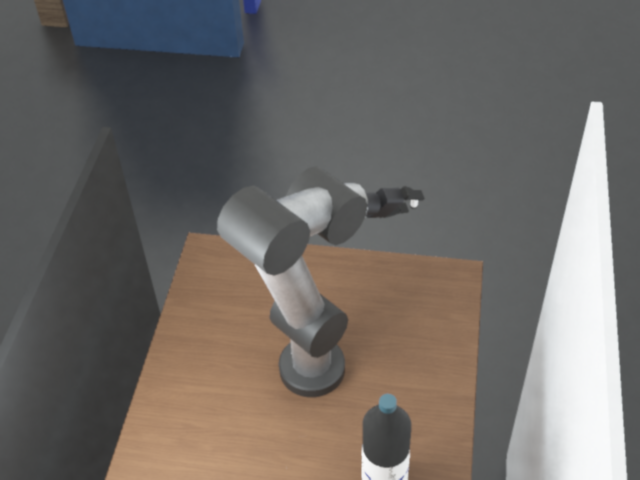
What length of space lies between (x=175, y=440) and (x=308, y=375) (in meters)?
0.305

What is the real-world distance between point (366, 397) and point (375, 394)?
21 millimetres

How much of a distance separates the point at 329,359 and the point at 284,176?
1.845m

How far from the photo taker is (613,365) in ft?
4.645

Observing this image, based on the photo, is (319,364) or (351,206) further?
(319,364)

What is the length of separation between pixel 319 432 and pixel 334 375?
0.125 metres

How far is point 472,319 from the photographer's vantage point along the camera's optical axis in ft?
6.864

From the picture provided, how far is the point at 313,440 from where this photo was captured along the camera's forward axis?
1.902 metres

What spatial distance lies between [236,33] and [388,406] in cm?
287.5

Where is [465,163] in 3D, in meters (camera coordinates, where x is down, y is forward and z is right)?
(-0.308, 3.743, 0.586)

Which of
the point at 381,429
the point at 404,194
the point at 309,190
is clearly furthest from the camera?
the point at 404,194

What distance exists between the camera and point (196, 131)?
12.874 feet

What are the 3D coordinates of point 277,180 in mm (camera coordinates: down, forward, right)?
(-238, 3713, -170)

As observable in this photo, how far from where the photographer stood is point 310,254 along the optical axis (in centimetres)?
223.6

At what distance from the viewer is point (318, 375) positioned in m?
1.962

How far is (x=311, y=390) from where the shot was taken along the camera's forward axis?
194.5 centimetres

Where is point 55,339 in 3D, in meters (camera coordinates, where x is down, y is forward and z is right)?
(0.202, 1.888, -0.538)

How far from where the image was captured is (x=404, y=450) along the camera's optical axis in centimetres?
166.3

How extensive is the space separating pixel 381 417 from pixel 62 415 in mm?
742

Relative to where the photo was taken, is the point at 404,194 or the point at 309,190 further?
the point at 404,194

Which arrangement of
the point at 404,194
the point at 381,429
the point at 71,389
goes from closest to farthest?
the point at 381,429, the point at 404,194, the point at 71,389

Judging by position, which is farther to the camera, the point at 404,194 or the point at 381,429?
the point at 404,194

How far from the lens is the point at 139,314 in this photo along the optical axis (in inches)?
95.01
